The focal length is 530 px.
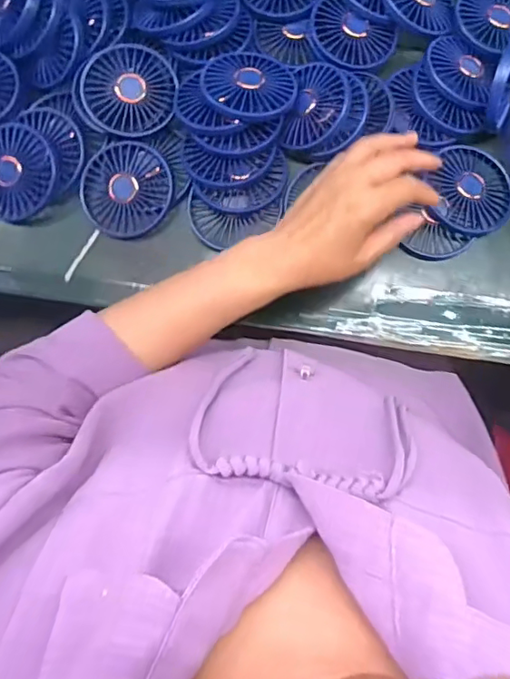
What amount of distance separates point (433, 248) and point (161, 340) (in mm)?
253

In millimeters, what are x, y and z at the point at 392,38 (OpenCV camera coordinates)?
(135, -294, 458)

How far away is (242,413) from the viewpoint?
326mm

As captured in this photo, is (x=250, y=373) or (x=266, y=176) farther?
(x=266, y=176)

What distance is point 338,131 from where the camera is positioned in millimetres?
444

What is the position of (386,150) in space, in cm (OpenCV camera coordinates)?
(10.6, -15.2, 39.5)

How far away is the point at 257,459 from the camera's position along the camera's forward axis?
0.931 ft

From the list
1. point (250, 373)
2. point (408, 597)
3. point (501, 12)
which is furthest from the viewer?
point (501, 12)

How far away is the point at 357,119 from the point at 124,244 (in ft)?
0.806

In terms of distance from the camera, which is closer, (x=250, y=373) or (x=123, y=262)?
(x=250, y=373)

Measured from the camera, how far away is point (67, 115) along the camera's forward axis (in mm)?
485

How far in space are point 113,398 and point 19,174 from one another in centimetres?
24.7

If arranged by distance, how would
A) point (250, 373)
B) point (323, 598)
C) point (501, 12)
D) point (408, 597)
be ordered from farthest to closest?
point (501, 12), point (250, 373), point (323, 598), point (408, 597)

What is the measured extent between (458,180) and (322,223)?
166mm

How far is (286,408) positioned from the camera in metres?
0.332

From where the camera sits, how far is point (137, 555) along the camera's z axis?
246 mm

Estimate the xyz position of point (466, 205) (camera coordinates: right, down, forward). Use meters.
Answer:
(0.196, -0.123, 0.457)

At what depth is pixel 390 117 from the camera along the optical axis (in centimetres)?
44.4

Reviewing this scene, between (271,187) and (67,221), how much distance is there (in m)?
0.194

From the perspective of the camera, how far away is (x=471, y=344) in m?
0.468

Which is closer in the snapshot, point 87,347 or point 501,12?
point 87,347

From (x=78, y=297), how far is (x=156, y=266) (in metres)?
0.078

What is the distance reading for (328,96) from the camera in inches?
17.64
